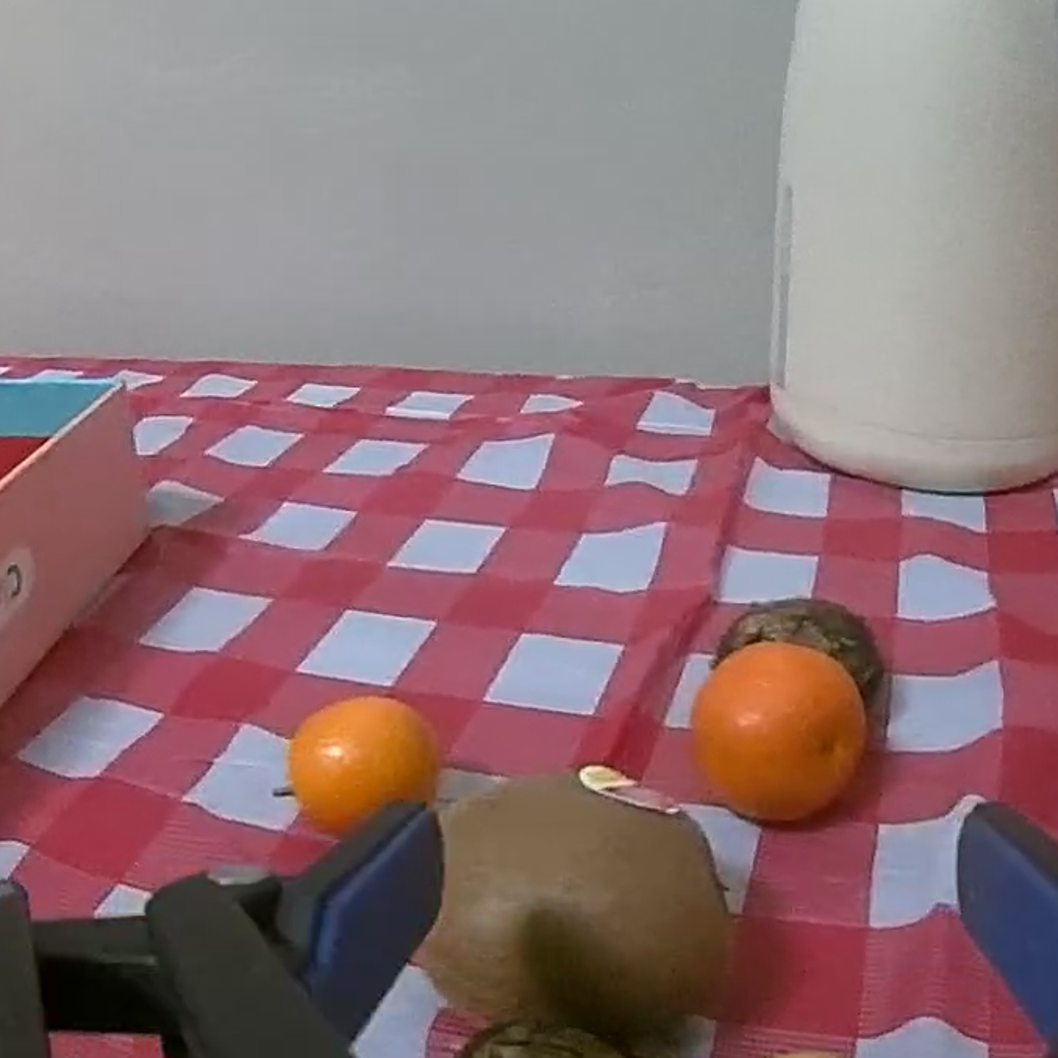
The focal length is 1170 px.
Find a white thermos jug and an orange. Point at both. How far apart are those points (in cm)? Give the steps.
White thermos jug: pixel (963, 83), depth ≈ 35.2 cm
Orange: pixel (780, 725), depth ≈ 24.4 cm
Difference across the image ≈ 20.0 cm
Depth difference = 35.2 - 24.4 = 10.8 cm
Distance = √(difference across the image² + depth difference²) = √(20.0² + 10.8²) = 22.7 cm
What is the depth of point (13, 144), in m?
0.563
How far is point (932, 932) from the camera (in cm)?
22.4
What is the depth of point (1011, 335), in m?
0.390
